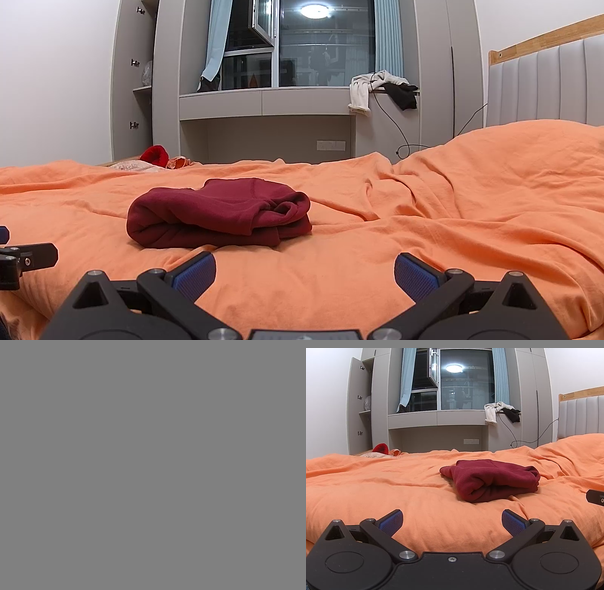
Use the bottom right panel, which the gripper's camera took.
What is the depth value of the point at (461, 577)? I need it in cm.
4.8 cm

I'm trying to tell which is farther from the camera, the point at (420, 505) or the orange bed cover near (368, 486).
The orange bed cover near (368, 486)

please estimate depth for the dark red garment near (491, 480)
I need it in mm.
309 mm

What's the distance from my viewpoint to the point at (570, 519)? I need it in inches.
8.4 in

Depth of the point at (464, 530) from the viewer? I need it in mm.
206 mm

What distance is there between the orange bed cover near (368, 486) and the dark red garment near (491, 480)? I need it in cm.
29.1 cm

